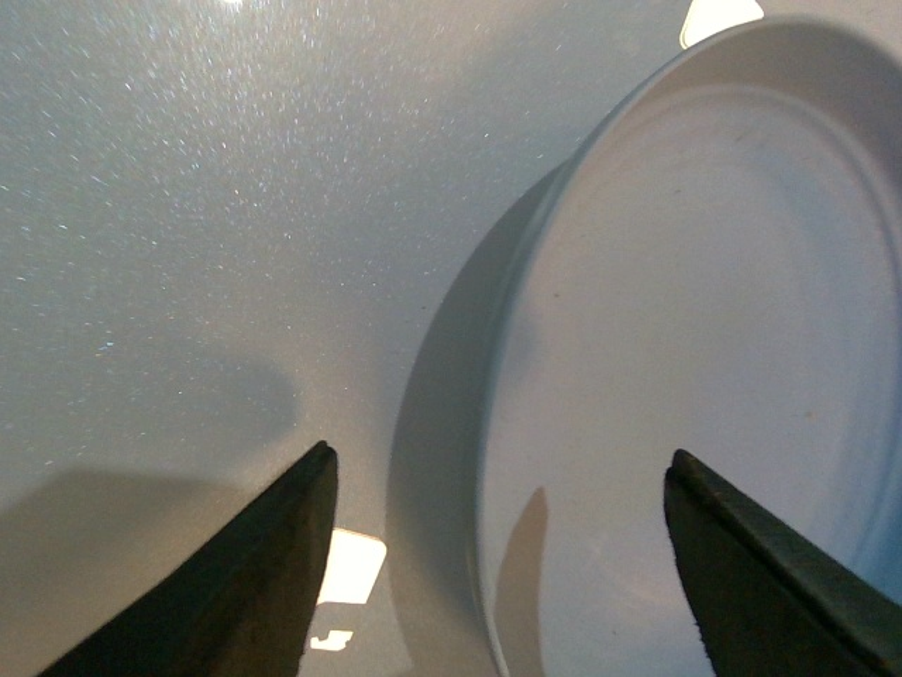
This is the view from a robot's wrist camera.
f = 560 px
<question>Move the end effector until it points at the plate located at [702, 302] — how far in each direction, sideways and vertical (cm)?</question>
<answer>Right by 5.9 cm, up by 0.4 cm.</answer>
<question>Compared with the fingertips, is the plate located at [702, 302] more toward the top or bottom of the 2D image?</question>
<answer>Top.</answer>
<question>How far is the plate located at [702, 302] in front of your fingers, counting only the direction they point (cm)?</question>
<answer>6.0 cm.</answer>
